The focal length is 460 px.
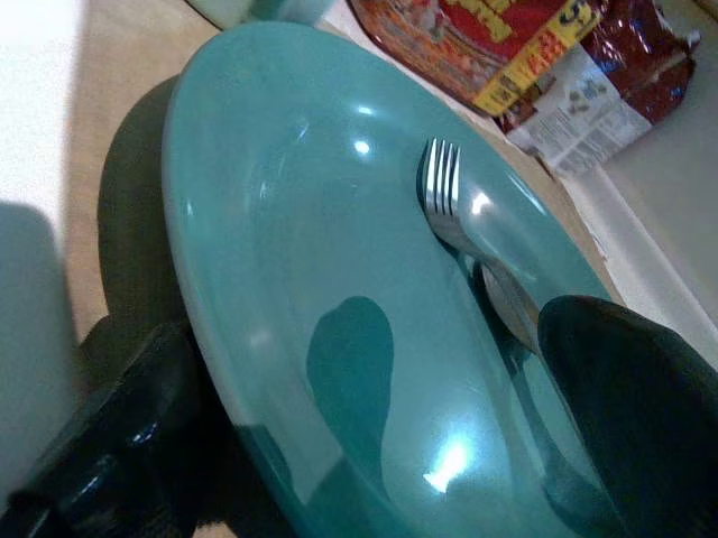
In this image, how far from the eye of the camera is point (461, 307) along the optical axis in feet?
0.558

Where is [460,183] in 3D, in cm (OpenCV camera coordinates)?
(4.7, -4.1, 22.0)

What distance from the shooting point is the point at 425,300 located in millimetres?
159

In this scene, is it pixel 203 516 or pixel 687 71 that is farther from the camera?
pixel 687 71

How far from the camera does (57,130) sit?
111 mm

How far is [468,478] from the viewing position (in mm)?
125

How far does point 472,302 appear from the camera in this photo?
0.177 meters

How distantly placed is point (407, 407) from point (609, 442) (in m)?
0.056

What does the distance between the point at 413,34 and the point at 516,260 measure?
198mm

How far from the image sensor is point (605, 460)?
0.255ft

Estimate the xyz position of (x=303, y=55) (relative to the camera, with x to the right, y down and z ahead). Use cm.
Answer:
(-2.0, -7.0, 14.8)

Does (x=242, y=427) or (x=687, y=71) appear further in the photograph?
(x=687, y=71)

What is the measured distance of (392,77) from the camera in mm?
186

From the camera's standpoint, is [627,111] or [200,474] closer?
[200,474]

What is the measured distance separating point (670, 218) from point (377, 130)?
441 mm

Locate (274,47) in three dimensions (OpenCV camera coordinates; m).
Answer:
(-0.027, -0.066, 0.136)

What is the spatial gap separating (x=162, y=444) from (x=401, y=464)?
2.55 inches

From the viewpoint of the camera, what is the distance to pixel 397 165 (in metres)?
0.193

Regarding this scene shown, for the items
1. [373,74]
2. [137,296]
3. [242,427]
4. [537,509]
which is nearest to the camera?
[242,427]

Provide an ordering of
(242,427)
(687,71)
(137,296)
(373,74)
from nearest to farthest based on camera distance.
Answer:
(242,427), (137,296), (373,74), (687,71)

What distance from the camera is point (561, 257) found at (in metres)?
0.235

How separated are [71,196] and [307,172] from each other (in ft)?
0.222

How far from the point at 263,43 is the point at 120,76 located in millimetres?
44
